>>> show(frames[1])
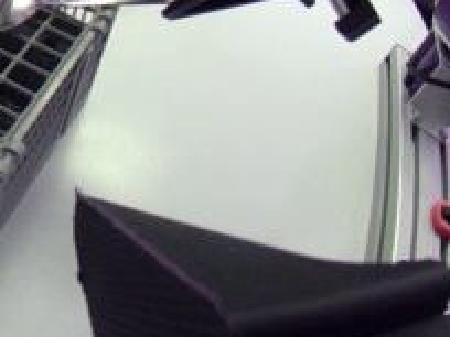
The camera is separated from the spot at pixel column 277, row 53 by 0.499 m.
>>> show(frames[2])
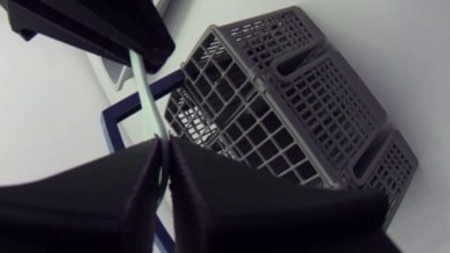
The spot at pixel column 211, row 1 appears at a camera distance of 0.380 m.
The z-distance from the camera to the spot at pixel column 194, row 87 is 0.268 m.
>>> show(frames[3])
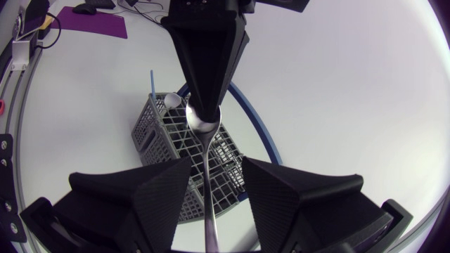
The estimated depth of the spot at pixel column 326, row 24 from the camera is 0.545 m.
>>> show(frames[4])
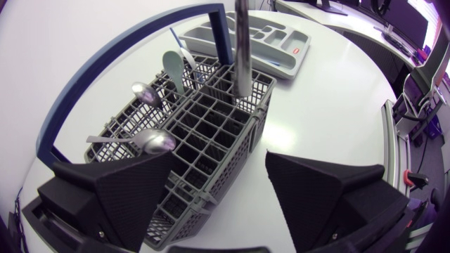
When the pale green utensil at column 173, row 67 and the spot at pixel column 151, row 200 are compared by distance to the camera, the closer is the spot at pixel column 151, row 200.
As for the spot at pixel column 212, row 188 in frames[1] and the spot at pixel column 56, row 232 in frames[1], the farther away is the spot at pixel column 212, row 188 in frames[1].
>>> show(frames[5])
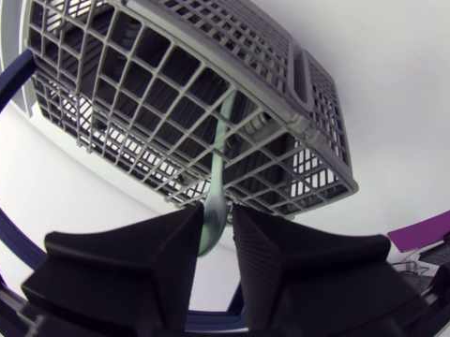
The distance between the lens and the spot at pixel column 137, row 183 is 0.517 m.
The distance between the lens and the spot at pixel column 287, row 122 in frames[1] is 0.452 m.
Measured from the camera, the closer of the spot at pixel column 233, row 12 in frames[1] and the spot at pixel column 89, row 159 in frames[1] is the spot at pixel column 89, row 159 in frames[1].
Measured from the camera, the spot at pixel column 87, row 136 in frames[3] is 0.226 m away.
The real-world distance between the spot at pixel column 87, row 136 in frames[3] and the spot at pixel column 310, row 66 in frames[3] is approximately 0.834 m.
